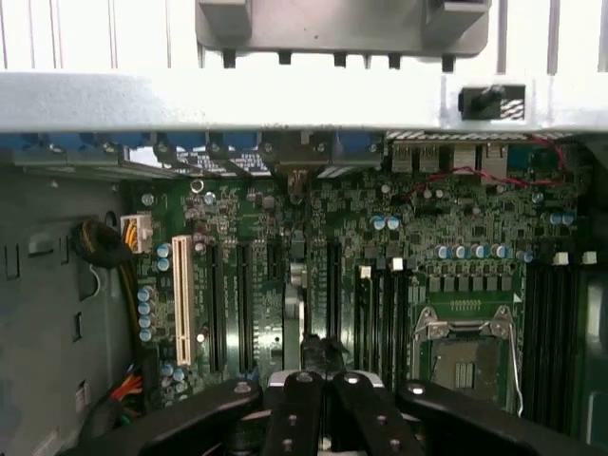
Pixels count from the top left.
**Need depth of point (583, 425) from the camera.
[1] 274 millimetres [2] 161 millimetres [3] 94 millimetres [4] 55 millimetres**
1

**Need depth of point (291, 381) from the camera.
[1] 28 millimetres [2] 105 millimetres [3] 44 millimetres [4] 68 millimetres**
2

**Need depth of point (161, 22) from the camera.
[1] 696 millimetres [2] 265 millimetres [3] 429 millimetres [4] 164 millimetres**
2

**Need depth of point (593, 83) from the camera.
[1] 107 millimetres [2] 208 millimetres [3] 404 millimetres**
1

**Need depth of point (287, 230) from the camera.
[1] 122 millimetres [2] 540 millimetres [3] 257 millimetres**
3

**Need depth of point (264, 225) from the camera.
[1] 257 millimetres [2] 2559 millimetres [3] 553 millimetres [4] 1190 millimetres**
1

